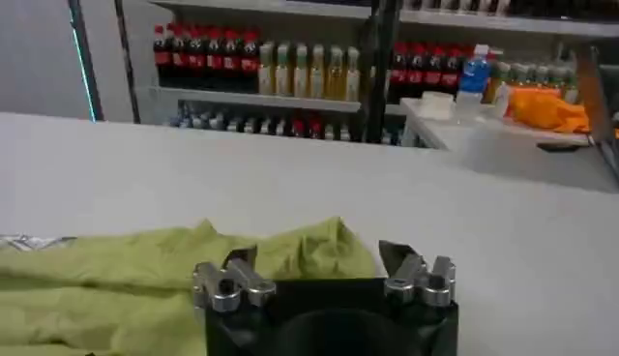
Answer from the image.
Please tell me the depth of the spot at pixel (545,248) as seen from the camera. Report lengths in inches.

14.7 inches

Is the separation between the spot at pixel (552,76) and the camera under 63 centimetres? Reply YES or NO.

NO

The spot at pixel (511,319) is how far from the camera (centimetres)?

27.4 centimetres

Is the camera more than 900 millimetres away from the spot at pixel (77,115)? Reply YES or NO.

YES

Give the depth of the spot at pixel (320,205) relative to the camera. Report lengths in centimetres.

43.2 centimetres

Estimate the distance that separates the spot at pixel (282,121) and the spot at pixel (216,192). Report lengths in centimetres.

112.1 centimetres

